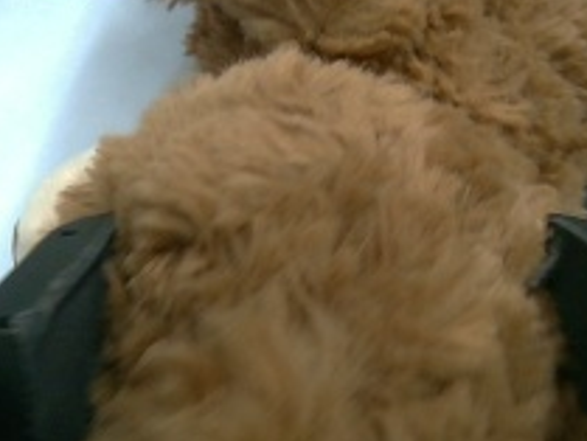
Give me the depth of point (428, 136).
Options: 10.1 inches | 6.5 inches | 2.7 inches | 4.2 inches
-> 4.2 inches
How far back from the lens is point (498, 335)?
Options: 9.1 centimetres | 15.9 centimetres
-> 9.1 centimetres
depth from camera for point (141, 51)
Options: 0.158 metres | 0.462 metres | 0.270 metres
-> 0.270 metres
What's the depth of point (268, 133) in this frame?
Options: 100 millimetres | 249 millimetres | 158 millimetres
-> 100 millimetres
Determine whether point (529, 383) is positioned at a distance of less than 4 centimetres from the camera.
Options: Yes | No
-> No
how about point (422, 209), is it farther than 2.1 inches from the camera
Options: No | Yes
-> Yes
